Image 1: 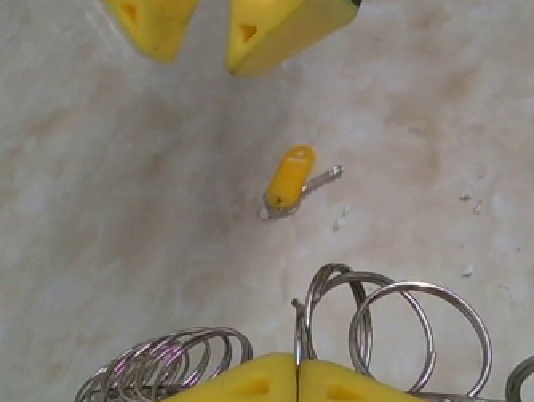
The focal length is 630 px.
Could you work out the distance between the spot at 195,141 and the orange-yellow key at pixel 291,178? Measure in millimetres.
92 mm
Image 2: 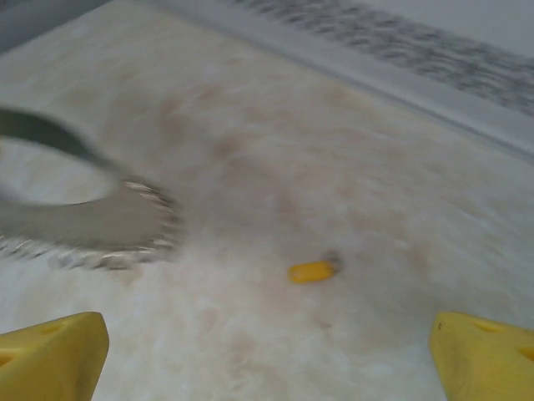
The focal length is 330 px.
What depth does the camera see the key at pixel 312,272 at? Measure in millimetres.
346 mm
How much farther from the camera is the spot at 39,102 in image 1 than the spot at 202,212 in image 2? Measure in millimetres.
146 mm
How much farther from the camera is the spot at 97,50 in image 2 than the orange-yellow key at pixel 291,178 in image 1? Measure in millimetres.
209 mm
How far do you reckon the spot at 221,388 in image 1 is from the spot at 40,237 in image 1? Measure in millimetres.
394 mm
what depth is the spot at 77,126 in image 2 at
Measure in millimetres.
488 mm
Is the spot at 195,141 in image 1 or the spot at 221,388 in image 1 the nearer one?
the spot at 221,388 in image 1
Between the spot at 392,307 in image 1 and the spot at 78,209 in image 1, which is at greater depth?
the spot at 78,209 in image 1
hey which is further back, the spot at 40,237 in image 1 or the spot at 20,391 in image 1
the spot at 40,237 in image 1
